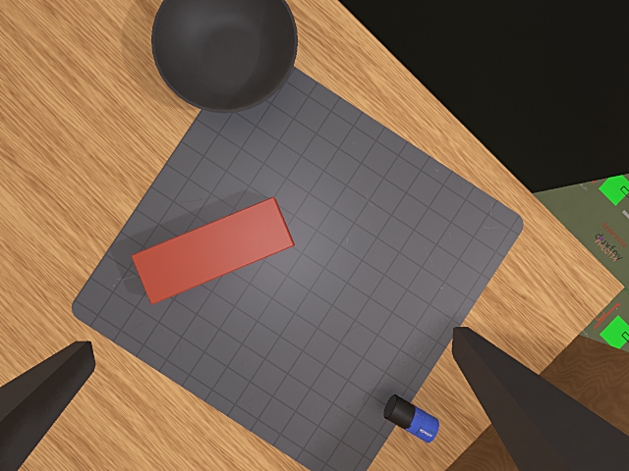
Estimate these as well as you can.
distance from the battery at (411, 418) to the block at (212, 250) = 0.258 meters
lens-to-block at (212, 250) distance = 0.393 meters
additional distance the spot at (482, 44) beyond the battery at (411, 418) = 0.271 meters
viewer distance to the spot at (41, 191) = 0.424 meters
